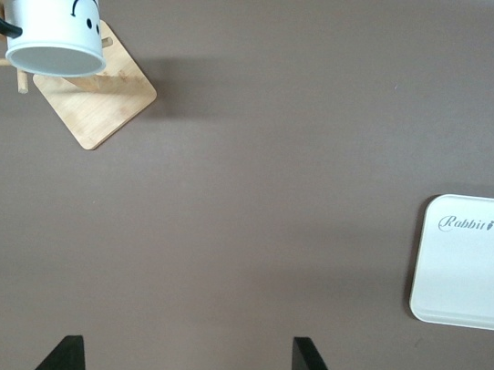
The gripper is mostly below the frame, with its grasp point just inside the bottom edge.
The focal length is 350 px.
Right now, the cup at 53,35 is 12 inches from the gripper tips.
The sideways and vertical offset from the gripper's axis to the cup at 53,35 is 5 inches to the left and 9 inches up.
